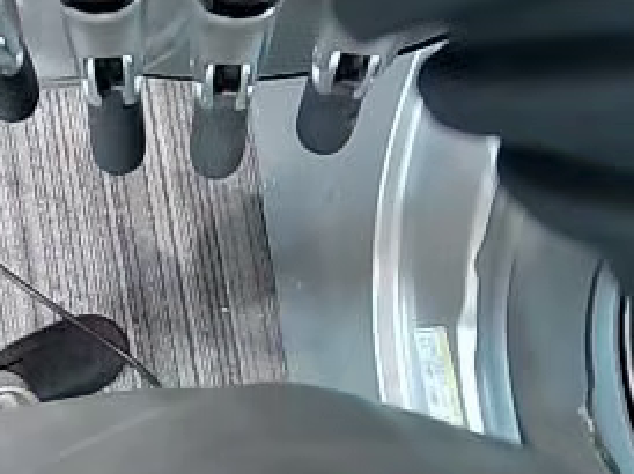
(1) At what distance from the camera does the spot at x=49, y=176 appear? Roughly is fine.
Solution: I'd estimate 581 mm.
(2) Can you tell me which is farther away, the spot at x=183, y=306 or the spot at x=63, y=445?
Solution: The spot at x=183, y=306 is further away.
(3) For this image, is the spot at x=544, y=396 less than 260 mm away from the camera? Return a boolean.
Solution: false
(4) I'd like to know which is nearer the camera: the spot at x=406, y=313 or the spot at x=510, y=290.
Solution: Looks like the spot at x=510, y=290.
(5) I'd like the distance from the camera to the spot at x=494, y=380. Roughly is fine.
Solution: Maybe 412 mm.
